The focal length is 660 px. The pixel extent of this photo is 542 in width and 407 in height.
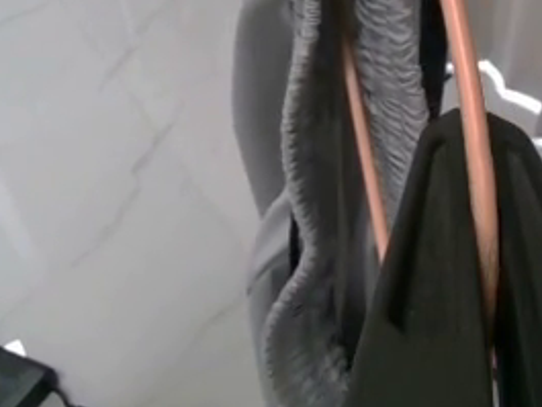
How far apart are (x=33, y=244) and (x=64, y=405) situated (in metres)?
0.379

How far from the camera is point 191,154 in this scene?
1619mm

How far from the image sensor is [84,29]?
6.616 feet

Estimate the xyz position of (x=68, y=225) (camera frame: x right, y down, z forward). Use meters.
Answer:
(-0.408, 0.042, 1.495)

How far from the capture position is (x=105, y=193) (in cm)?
154.8

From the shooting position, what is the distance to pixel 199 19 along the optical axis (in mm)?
2034

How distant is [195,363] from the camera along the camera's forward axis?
4.093ft

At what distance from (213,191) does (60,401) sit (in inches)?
20.34

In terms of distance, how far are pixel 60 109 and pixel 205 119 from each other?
0.358m

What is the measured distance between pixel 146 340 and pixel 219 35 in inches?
39.44

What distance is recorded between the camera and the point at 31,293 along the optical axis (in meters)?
1.385

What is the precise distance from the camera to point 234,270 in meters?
1.378

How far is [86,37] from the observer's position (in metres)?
1.981

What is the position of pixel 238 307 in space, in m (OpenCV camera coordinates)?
(-0.055, 0.196, 1.318)

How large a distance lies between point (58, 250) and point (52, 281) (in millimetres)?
75

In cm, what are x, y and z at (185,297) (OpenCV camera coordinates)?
(-15.5, 17.7, 134.2)

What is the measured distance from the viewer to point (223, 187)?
153.5 cm
